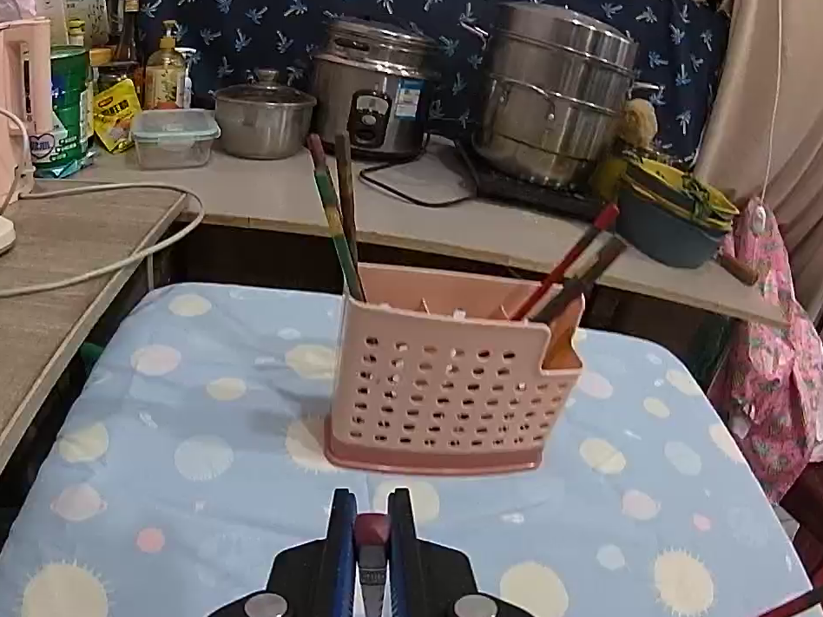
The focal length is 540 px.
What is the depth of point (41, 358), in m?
0.357
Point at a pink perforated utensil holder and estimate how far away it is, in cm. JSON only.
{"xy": [435, 394], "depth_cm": 37.1}
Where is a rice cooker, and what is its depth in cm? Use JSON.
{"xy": [371, 73], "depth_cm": 83.4}
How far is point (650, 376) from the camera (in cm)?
58.3
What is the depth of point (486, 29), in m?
1.007
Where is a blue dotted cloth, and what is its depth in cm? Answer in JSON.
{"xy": [184, 469], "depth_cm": 38.1}
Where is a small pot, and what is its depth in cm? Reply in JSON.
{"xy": [266, 120], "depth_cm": 83.0}
